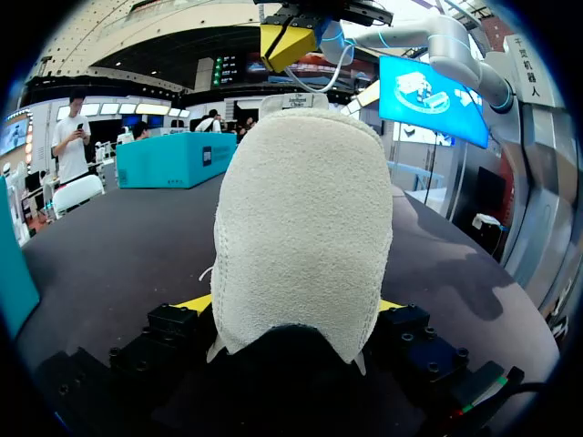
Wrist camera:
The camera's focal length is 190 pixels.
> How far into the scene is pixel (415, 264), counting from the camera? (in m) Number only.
0.2
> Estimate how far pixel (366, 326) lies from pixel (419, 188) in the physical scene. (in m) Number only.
3.2
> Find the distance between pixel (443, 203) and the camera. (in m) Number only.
1.5
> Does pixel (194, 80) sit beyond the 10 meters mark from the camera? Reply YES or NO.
NO.
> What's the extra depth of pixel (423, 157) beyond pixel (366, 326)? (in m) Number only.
2.9
